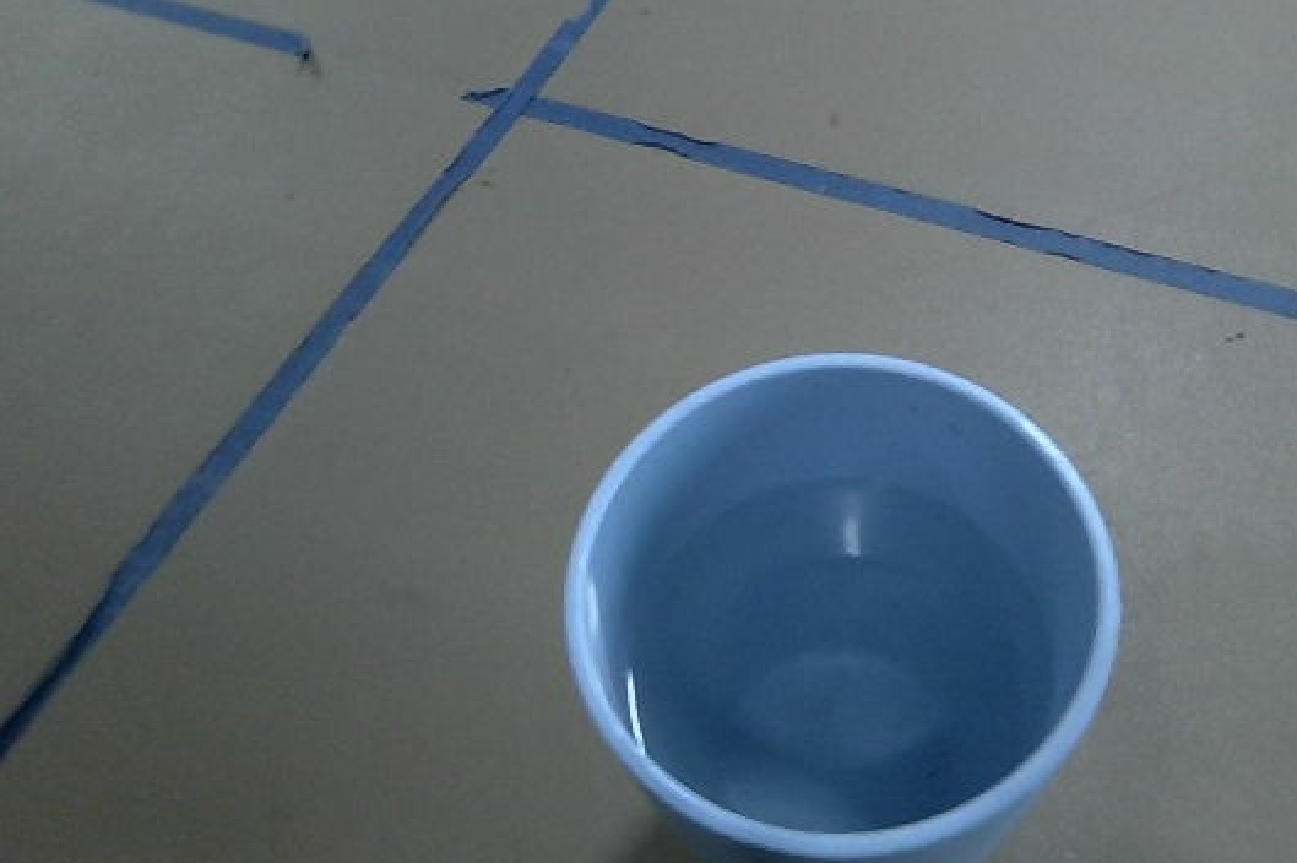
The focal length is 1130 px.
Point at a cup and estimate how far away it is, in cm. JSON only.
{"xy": [847, 611], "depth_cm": 23.5}
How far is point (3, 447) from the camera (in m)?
0.308
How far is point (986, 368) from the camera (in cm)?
31.1
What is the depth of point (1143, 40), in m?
0.384
